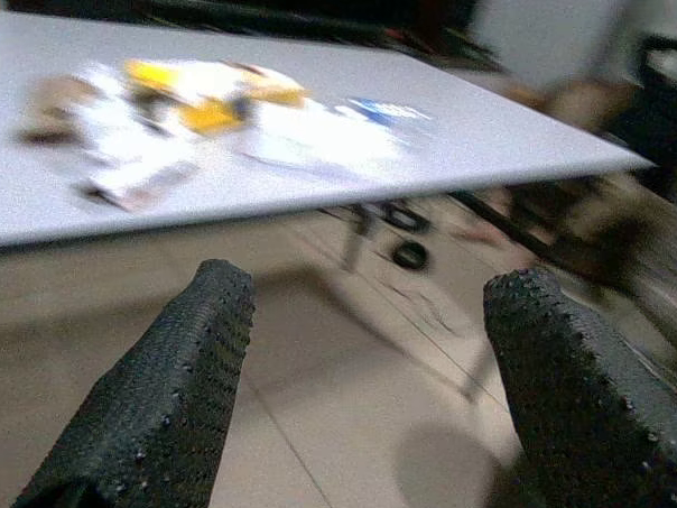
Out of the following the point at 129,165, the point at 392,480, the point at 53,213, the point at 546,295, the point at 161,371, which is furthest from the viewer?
the point at 392,480

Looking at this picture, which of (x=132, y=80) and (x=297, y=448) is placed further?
(x=297, y=448)

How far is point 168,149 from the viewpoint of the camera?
410mm

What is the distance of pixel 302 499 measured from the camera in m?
0.865

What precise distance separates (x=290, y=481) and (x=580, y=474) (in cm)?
92.3

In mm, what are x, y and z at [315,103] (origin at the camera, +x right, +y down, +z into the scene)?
(-33, -215, 652)

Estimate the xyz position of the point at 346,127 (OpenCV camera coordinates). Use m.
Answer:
(0.009, -0.140, 0.504)

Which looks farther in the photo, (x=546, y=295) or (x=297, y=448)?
(x=297, y=448)

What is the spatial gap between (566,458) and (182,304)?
6.7 centimetres

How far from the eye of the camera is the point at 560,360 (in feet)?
0.244

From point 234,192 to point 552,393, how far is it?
0.342m

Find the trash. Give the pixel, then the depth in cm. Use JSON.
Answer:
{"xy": [205, 117], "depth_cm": 46.1}

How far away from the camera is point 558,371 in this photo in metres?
0.074

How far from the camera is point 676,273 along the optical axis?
1.000 m

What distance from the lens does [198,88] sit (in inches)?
17.42

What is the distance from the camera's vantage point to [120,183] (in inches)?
14.12

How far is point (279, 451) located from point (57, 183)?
746mm

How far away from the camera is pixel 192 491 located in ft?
0.220
